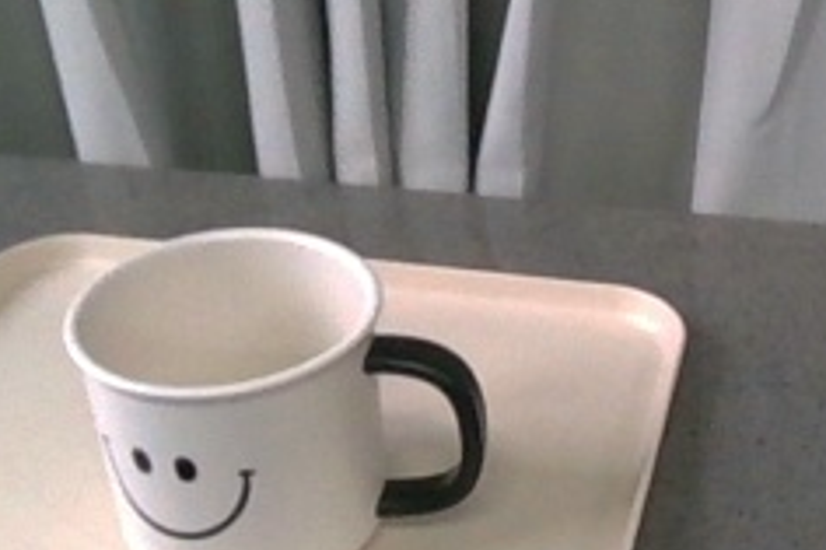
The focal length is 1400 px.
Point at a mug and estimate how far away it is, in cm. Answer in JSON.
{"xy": [229, 355], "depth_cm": 47.3}
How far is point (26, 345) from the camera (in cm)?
57.7
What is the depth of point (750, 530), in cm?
48.1
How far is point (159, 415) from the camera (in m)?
0.398
